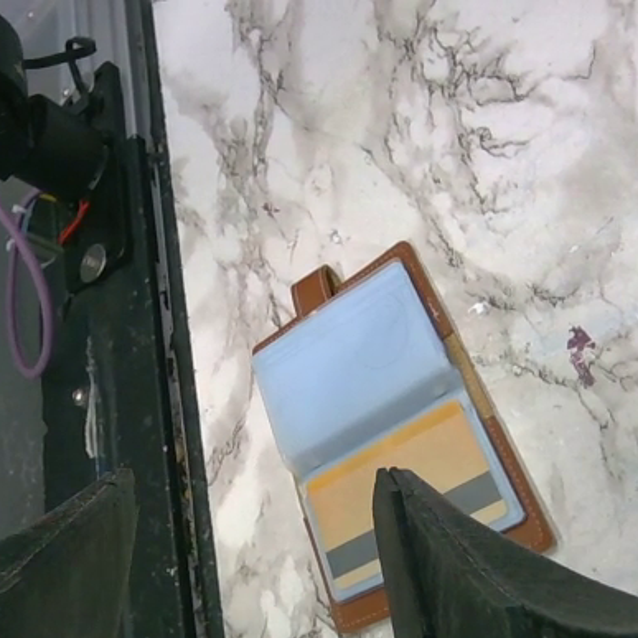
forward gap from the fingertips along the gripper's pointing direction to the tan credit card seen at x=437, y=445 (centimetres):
8
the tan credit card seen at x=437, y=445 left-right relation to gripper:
right
